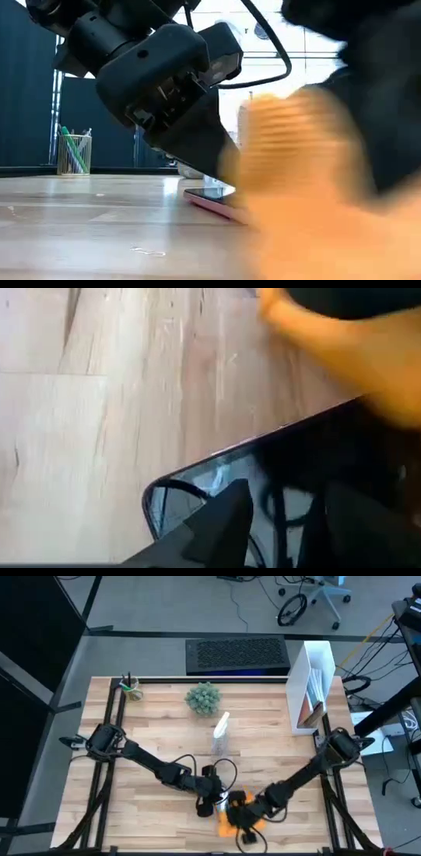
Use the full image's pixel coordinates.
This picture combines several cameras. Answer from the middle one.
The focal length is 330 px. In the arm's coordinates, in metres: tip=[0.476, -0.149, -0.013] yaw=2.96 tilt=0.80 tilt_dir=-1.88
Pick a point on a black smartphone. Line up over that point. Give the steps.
Black smartphone: pixel (225, 472)
Going straight down, the gripper lands at: (284, 504)
Gap right in the image ≈ -0.021 m
Gap up in the image ≈ 0.011 m
Image right, in the arm's axes = (cos(yaw), sin(yaw)) = (cos(2.96), sin(2.96)) = (-0.984, 0.181)
Image up, in the arm's axes = (-sin(yaw), cos(yaw)) = (-0.181, -0.984)
Move = gap right * image right + gap up * image up = -0.021 * (-0.984, 0.181) + 0.011 * (-0.181, -0.984) = (0.019, -0.015) m
Target = tip + move = (0.476, -0.149) + (0.019, -0.015) = (0.495, -0.164) m
Distance to move = sqrt(0.019^2 + (-0.015)^2) = 0.024 m
Lined up already (within 0.02 m)? 0.024 >= 0.02, so no
